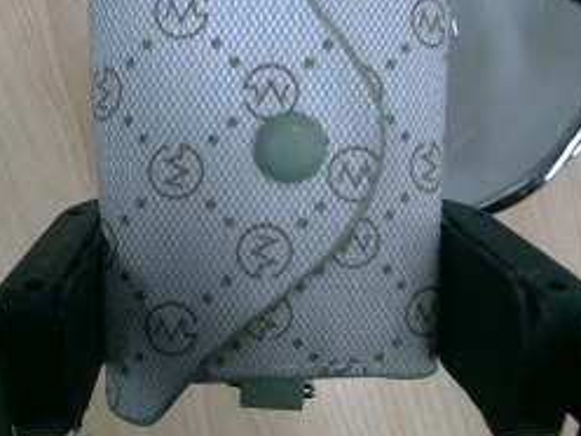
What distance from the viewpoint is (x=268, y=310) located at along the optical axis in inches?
3.27

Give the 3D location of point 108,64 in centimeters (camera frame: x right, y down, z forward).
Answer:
(-2.8, -2.4, 7.5)

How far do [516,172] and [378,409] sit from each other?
0.157 meters

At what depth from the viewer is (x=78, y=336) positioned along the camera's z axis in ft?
0.236

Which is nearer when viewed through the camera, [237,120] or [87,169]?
[237,120]

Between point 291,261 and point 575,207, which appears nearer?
point 291,261

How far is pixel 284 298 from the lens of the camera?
8.4cm

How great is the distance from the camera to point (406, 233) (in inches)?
3.39

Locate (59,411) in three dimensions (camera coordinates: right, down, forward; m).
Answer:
(-0.033, 0.027, 0.069)

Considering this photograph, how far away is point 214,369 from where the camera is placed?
84 millimetres

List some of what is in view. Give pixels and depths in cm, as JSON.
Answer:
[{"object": "grey patterned pouch", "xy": [263, 139], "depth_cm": 7.8}]

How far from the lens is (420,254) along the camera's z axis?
0.088 meters

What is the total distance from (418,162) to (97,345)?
60 millimetres

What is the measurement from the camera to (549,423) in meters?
0.077

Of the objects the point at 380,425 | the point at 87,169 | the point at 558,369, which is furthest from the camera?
the point at 380,425

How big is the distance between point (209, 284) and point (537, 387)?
0.048 metres

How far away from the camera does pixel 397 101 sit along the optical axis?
0.270ft

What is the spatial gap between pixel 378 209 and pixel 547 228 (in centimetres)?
21.0
